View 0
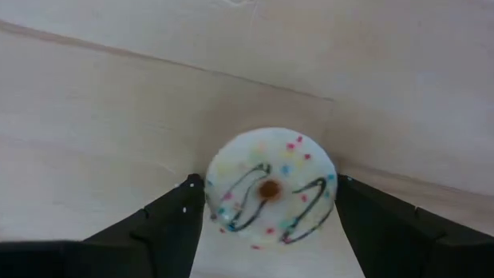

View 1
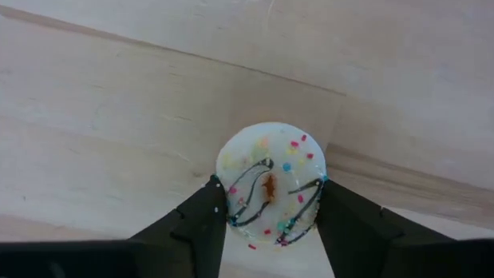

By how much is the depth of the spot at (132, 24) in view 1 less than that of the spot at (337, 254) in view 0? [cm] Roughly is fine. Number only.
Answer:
3
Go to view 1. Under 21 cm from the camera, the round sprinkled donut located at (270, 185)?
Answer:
yep
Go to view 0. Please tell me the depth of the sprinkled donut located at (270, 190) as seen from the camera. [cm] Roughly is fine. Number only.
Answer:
9
